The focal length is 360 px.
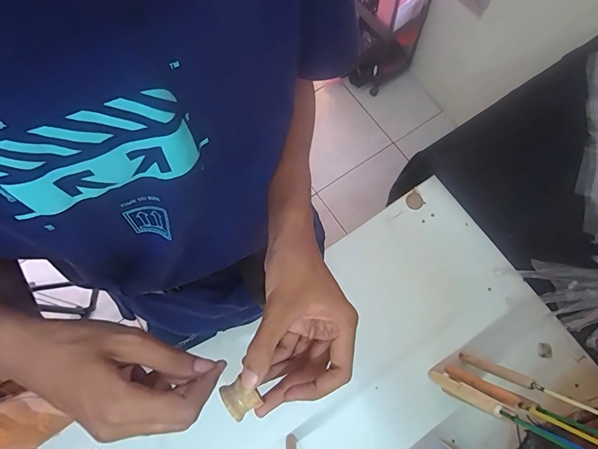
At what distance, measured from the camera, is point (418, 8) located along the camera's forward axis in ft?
3.938

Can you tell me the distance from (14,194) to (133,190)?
0.065 m

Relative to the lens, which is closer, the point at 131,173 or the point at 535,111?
the point at 131,173

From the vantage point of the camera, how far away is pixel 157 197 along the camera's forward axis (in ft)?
0.948

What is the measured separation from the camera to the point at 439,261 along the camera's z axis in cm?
65.8

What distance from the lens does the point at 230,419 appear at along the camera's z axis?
60.4 cm

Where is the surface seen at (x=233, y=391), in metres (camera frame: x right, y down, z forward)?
(-0.047, 0.122, 0.271)

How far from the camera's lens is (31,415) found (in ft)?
3.514

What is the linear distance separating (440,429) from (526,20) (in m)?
1.129

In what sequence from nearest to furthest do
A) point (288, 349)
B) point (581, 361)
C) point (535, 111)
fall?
1. point (288, 349)
2. point (581, 361)
3. point (535, 111)

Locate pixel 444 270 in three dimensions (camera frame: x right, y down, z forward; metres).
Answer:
(0.274, 0.086, 0.652)

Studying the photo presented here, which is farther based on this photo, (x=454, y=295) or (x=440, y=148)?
(x=440, y=148)

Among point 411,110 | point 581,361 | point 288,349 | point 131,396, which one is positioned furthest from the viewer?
point 411,110

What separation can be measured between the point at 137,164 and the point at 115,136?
3.0cm

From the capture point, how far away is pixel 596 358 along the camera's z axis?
1.864 feet

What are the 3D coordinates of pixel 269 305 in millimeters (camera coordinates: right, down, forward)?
(-21, 62, 283)

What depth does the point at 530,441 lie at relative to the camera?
449 millimetres

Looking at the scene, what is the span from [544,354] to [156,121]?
0.686 meters

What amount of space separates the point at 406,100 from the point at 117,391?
5.944ft

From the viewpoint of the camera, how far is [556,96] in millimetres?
691

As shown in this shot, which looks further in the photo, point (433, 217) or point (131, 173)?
point (433, 217)

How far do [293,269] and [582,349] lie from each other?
1.957 feet

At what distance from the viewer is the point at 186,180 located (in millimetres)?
289
